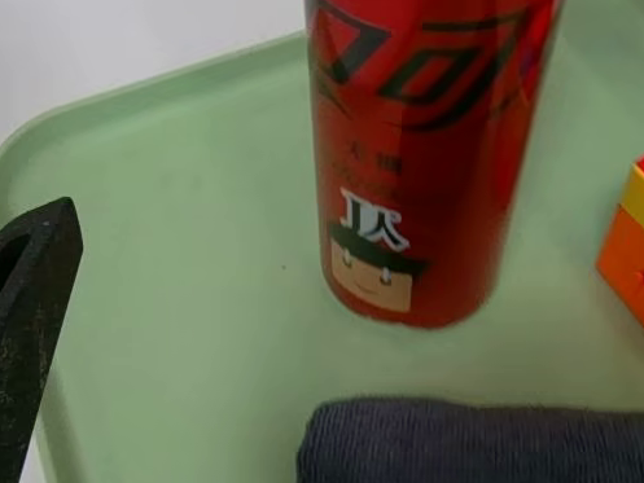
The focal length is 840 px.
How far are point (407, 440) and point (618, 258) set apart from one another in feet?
0.33

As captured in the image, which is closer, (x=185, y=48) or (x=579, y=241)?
(x=579, y=241)

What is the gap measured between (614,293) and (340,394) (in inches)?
3.68

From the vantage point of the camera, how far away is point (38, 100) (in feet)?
1.08

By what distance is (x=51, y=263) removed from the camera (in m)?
0.11

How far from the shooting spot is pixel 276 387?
0.25 metres

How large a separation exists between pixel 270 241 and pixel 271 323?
0.03 metres

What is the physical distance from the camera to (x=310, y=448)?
7.92 inches

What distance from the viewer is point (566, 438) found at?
0.20 m

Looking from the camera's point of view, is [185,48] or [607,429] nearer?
[607,429]

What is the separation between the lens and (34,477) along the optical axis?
243 millimetres

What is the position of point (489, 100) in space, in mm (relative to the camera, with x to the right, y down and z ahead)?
(35, -30, 179)

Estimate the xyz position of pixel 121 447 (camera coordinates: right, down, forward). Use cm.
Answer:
(-5.9, 6.1, 24.5)

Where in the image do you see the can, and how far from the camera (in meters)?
[436,75], 0.170 meters

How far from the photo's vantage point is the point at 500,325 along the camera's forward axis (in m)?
0.26

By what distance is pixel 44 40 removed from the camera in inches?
13.74

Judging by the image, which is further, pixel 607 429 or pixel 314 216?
pixel 314 216

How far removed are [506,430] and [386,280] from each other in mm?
56
